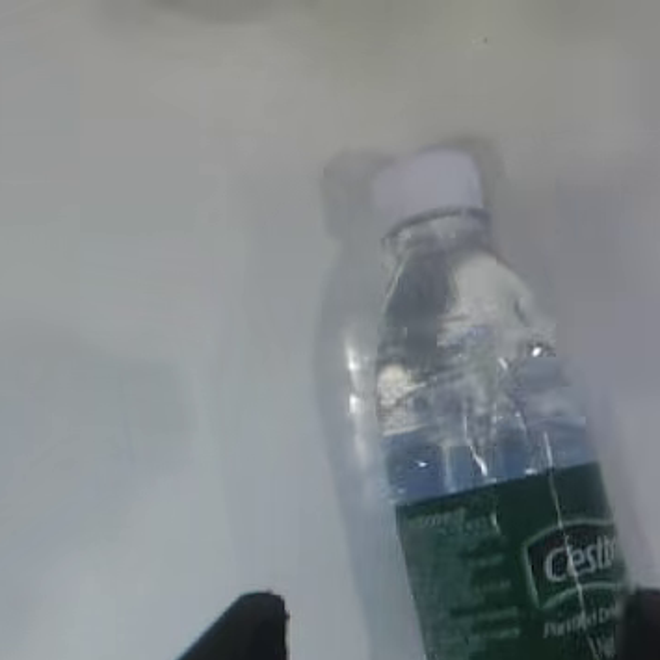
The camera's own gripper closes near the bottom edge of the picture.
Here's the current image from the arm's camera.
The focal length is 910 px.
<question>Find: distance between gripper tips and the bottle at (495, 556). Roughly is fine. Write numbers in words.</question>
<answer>Eleven centimetres</answer>
